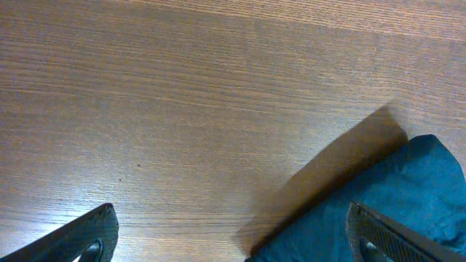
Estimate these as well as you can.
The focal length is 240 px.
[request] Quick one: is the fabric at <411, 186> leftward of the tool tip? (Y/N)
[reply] N
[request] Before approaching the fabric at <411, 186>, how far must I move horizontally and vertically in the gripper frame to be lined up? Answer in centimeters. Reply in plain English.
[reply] Shift 20.1 centimeters to the right and 10.0 centimeters down.
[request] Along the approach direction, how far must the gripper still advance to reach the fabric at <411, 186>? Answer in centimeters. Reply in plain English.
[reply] Roughly 13.9 centimeters.
